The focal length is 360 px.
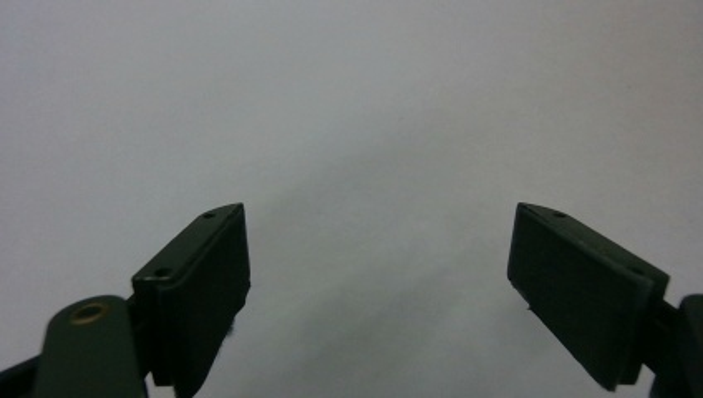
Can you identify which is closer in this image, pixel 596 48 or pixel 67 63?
pixel 596 48

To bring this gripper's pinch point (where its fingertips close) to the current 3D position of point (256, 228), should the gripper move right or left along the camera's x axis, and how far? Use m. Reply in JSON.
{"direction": "left", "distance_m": 0.051}

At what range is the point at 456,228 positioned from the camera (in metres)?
0.145

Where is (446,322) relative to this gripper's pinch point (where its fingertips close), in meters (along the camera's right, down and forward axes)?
(0.024, 0.037, 0.015)

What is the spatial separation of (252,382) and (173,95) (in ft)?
0.534

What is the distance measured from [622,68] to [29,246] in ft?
0.971

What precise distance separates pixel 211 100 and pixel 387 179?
0.369 ft

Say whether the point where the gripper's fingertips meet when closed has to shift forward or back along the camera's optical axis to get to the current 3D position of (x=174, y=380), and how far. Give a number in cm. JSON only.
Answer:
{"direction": "back", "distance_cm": 4.5}

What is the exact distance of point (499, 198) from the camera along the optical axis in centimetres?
14.8

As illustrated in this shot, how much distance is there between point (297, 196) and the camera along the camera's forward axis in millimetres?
162

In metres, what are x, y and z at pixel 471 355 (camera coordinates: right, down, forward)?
(0.041, 0.053, 0.122)

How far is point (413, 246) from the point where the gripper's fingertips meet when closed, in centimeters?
3.5

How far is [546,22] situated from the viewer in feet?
0.642

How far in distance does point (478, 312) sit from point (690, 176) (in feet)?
0.337

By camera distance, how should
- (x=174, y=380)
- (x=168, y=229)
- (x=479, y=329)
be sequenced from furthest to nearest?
(x=168, y=229), (x=479, y=329), (x=174, y=380)

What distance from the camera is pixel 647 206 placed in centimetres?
13.8

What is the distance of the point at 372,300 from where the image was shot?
0.444 ft

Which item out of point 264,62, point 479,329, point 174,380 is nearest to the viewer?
point 174,380

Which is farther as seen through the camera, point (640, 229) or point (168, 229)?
point (168, 229)

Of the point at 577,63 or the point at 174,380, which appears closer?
the point at 174,380

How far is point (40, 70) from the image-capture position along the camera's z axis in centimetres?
23.3

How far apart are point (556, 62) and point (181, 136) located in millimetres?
197

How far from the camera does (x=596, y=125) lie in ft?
0.523

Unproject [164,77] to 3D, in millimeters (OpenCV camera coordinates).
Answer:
(-112, -74, 215)

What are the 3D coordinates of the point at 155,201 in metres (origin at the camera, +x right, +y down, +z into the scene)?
(-0.094, 0.001, 0.172)

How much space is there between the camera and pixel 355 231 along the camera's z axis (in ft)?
0.491

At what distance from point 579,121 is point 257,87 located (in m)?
0.163
